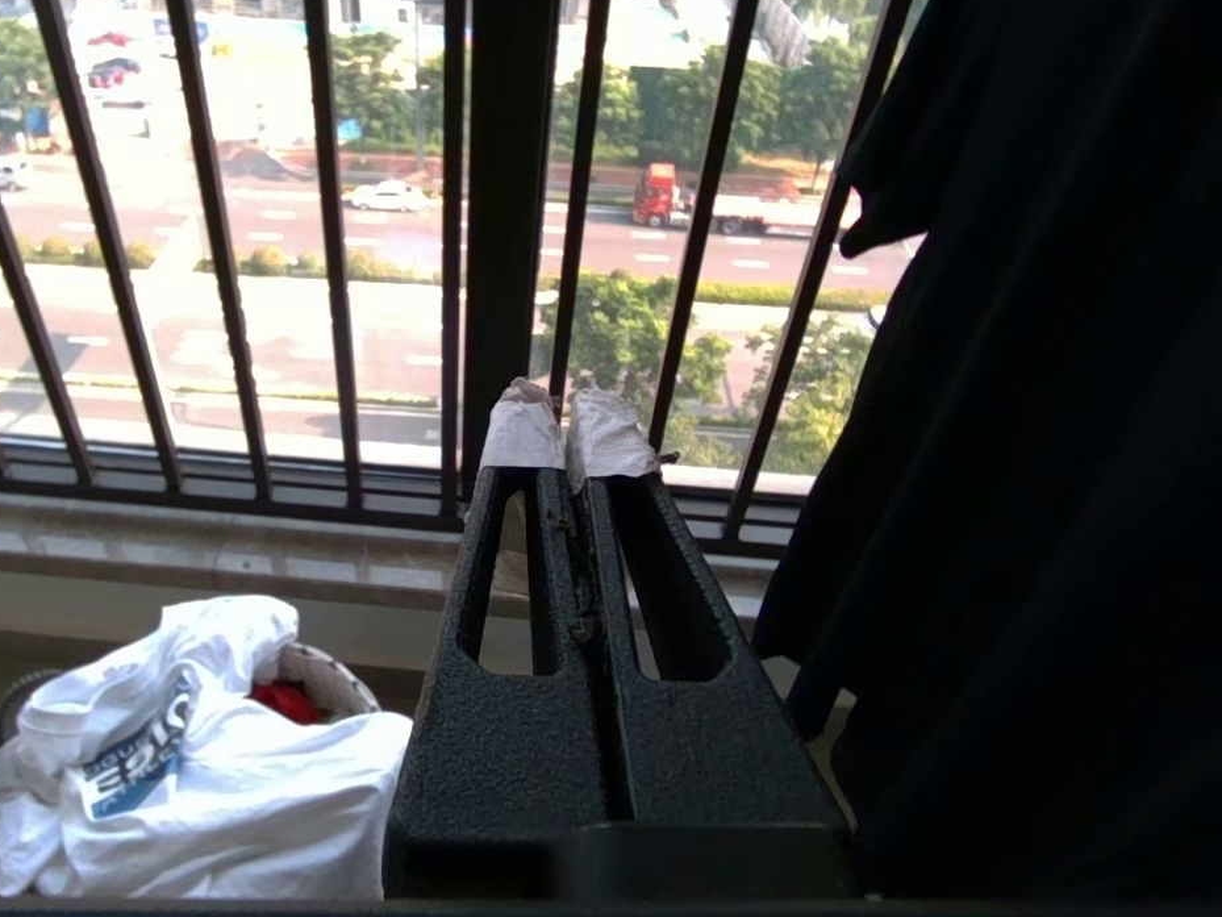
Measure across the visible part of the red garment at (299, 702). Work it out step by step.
Actual size ~ 7.3 cm
Edges: (265, 684), (321, 715)
Size in the image = sqrt((321 - 265)**2 + (715 - 684)**2) = 64 px
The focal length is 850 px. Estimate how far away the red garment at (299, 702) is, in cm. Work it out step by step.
Depth = focal length * actual size / size in the image = 850 * 7.3 / 64 = 97.0 cm
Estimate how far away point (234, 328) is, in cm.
104.8
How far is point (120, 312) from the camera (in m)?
1.035
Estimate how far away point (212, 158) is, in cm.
89.3
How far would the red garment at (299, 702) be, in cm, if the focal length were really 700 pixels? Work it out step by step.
Depth = focal length * actual size / size in the image = 700 * 7.3 / 64 = 79.8 cm
